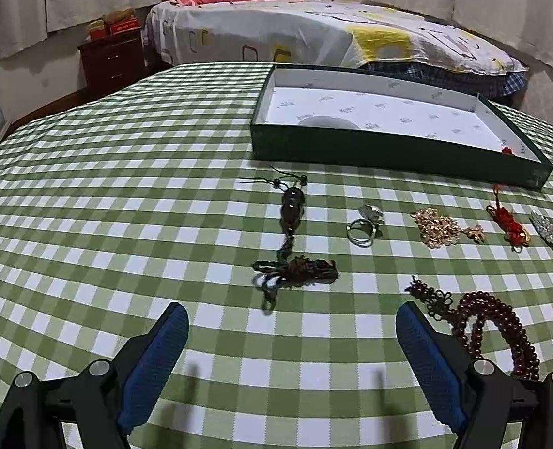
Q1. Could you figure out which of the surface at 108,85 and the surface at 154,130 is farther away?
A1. the surface at 108,85

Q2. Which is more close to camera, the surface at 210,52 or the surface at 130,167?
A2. the surface at 130,167

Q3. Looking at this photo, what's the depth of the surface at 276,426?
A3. around 112 millimeters

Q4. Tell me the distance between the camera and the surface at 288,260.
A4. around 181 millimeters

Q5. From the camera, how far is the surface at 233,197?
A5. around 224 millimeters

